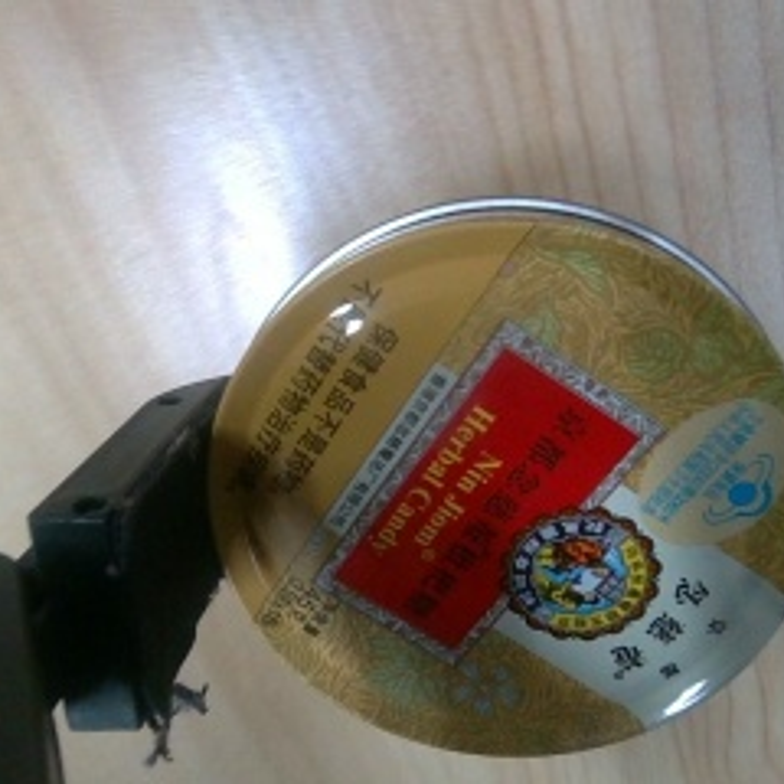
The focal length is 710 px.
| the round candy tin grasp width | 0.065 metres |
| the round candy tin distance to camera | 0.076 metres |
